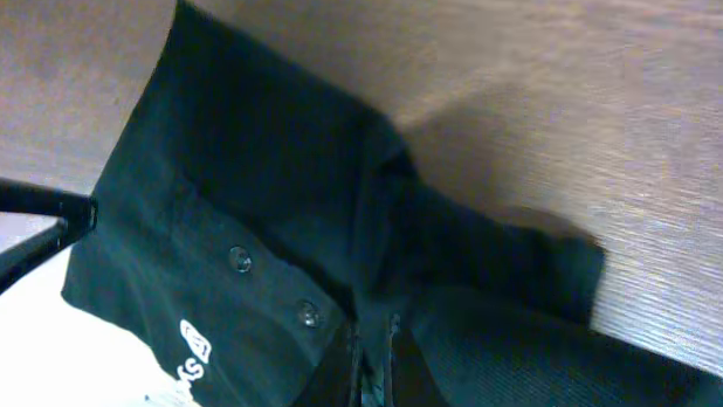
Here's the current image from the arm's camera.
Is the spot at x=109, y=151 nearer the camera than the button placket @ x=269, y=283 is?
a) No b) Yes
a
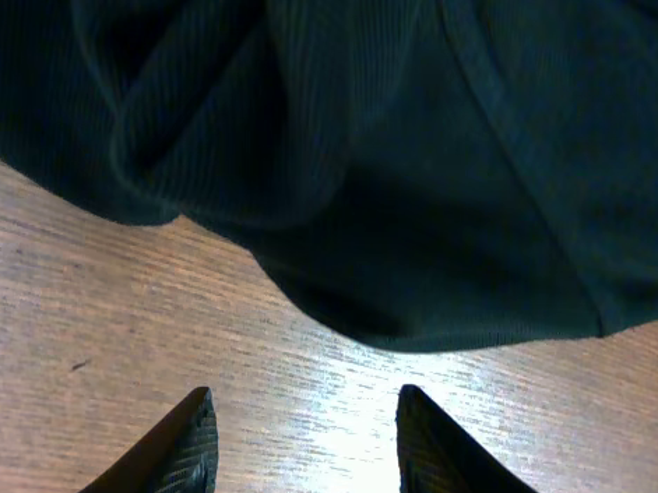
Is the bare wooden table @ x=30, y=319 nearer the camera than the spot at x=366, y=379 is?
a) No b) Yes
b
